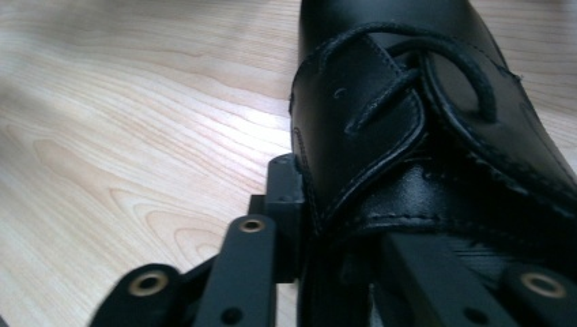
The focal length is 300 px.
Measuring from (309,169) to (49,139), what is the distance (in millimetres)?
301

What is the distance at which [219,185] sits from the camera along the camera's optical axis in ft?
0.651

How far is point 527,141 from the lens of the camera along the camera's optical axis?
77 mm

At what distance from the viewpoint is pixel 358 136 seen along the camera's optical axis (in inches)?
3.24

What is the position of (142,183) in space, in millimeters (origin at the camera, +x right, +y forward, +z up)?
(-110, 223, -15)

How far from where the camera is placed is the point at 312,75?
11.2 cm

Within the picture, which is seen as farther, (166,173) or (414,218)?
(166,173)

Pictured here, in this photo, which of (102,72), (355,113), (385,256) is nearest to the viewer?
(385,256)

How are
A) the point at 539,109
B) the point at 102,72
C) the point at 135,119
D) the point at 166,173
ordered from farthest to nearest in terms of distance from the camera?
the point at 102,72 → the point at 135,119 → the point at 166,173 → the point at 539,109

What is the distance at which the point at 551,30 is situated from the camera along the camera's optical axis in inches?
6.11

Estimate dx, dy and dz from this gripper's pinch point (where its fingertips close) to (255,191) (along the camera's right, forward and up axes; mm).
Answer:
(-29, 76, -11)

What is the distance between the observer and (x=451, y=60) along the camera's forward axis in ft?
0.269

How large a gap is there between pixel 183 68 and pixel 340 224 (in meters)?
0.218

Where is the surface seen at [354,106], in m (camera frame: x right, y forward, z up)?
(0.020, 0.087, 0.016)

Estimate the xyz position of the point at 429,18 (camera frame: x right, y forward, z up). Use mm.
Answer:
(48, 99, 49)

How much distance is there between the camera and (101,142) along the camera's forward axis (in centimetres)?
25.3

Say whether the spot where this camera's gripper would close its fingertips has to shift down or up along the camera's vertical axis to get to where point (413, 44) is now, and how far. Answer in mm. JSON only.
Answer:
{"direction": "up", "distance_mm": 41}

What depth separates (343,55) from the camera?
9.9cm

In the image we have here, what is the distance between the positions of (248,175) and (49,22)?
342 mm

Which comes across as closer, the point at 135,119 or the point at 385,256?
the point at 385,256

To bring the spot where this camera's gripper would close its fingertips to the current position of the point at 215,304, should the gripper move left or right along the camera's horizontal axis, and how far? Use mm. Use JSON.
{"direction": "left", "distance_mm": 21}

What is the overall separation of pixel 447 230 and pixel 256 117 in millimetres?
156

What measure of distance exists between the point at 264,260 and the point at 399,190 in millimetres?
37

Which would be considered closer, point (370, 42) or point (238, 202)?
point (370, 42)

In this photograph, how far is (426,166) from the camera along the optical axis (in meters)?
0.074

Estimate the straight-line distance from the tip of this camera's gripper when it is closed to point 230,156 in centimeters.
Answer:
10.2

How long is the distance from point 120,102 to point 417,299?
0.279m
